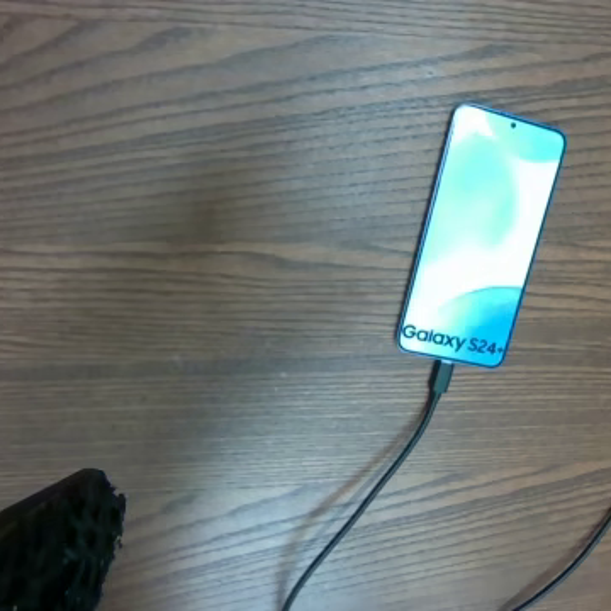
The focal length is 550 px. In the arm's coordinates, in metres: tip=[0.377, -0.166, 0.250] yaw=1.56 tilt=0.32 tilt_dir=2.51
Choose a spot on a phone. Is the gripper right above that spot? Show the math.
Phone: pixel (503, 158)
Spot straight below the gripper: (303, 280)
Gap right in the image ≈ 0.122 m
Gap up in the image ≈ 0.075 m
Image right, in the arm's axes = (cos(yaw), sin(yaw)) = (cos(1.56), sin(1.56)) = (0.011, 1.000)
Image up, in the arm's axes = (-sin(yaw), cos(yaw)) = (-1.000, 0.011)
Move = gap right × image right + gap up × image up = 0.122 × (0.011, 1.000) + 0.075 × (-1.000, 0.011) = (-0.074, 0.123) m
Target = tip + move = (0.377, -0.166) + (-0.074, 0.123) = (0.303, -0.043) m
Distance to move = √((-0.074)² + 0.123²) = 0.144 m
Lined up (within 0.02 m)? 0.144 ≥ 0.02, so no
